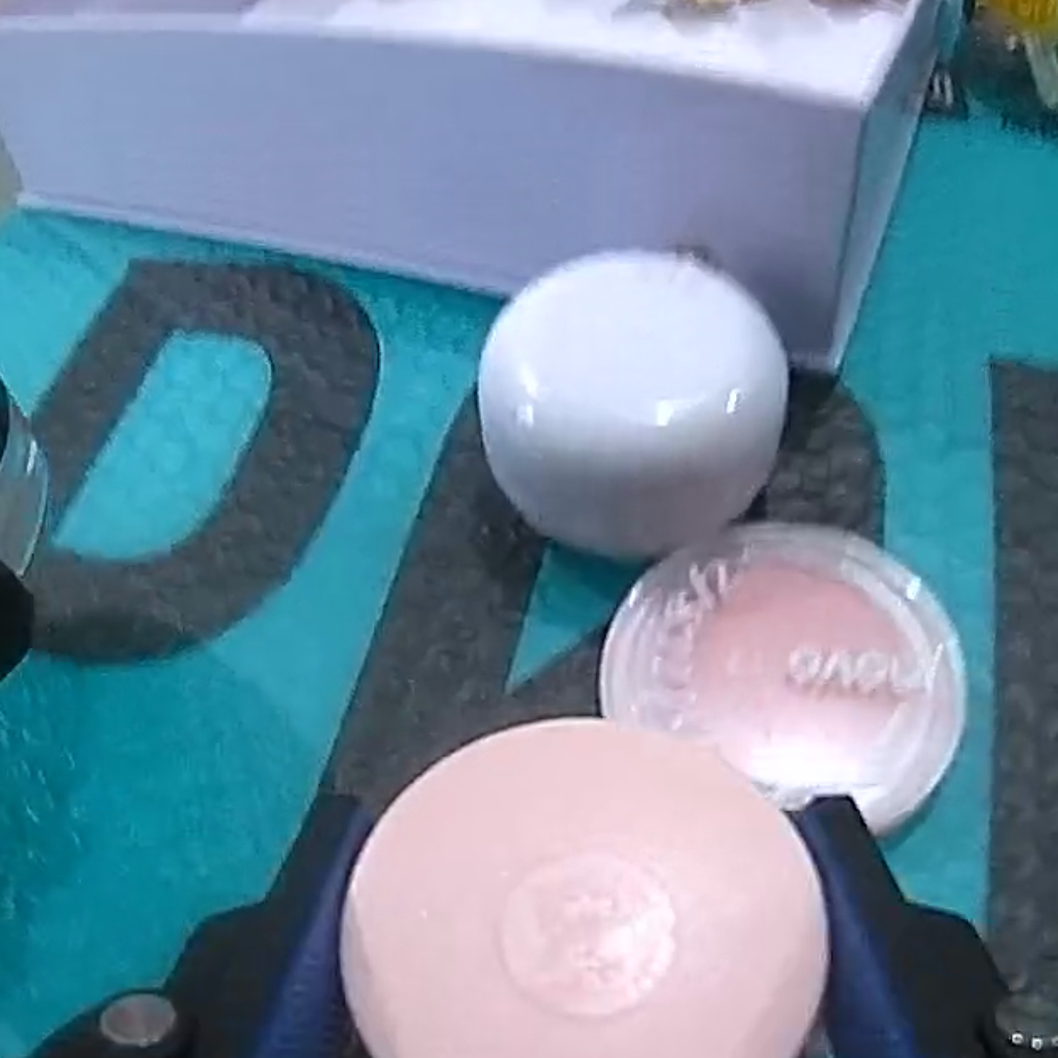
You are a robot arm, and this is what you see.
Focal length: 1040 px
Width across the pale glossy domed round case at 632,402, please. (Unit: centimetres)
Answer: 5 cm wide.
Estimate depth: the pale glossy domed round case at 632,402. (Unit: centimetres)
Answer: That's 15 cm.
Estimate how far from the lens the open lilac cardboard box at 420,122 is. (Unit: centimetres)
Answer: 18 cm from the camera.
